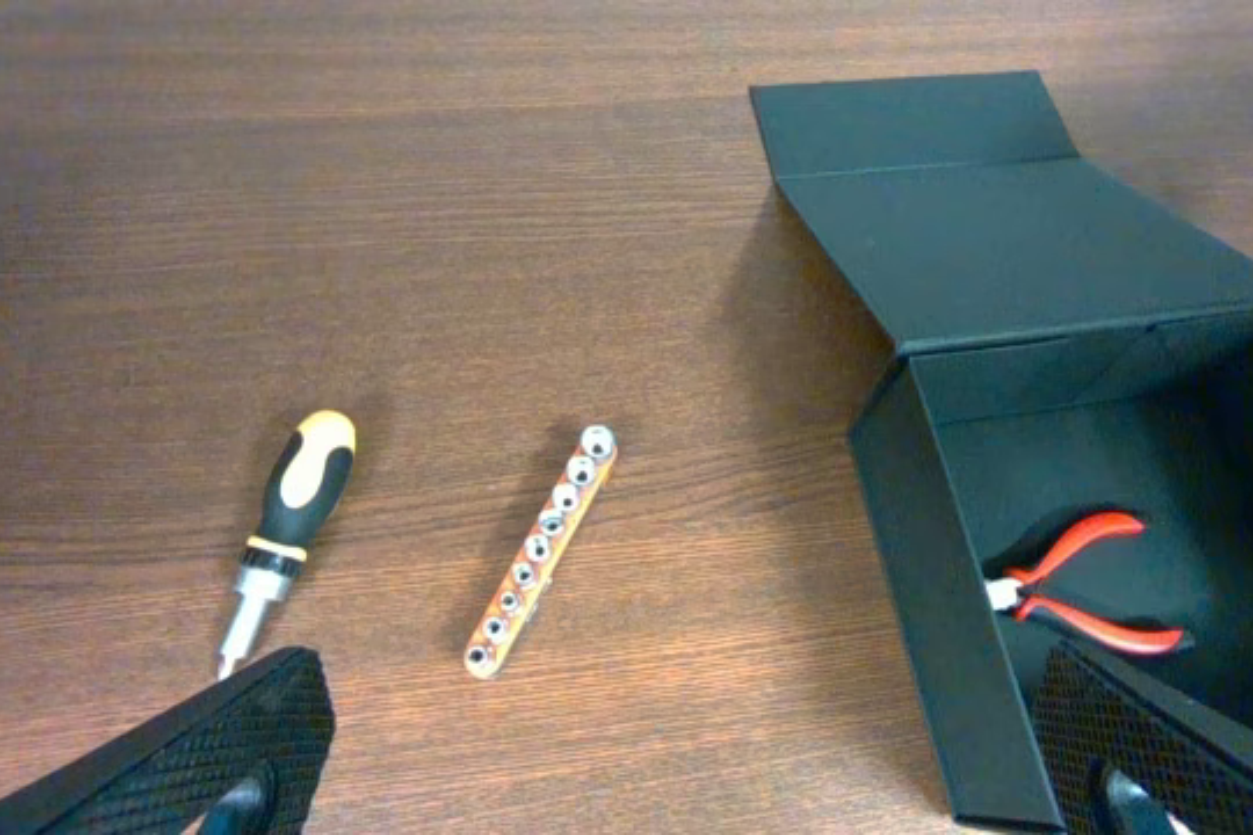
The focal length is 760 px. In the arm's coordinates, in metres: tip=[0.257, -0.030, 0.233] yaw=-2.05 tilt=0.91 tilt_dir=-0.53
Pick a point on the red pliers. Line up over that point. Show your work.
Red pliers: at (1015, 599)
Going straight down, the gripper lands at: (645, 755)
Error right in the image ≈ 0.166 m
Error up in the image ≈ 0.067 m
Image right, in the arm's axes = (cos(yaw), sin(yaw)) = (cos(-2.05), sin(-2.05)) = (-0.461, -0.887)
Image up, in the arm's axes = (-sin(yaw), cos(yaw)) = (0.887, -0.461)
Move = error right × image right + error up × image up = 0.166 × (-0.461, -0.887) + 0.067 × (0.887, -0.461) = (-0.017, -0.178) m
Goal = tip + move = (0.257, -0.030) + (-0.017, -0.178) = (0.240, -0.208) m
Length of the move = √((-0.017)² + (-0.178)²) = 0.179 m
Lined up to begin with (within 0.02 m)? 0.179 ≥ 0.02, so no
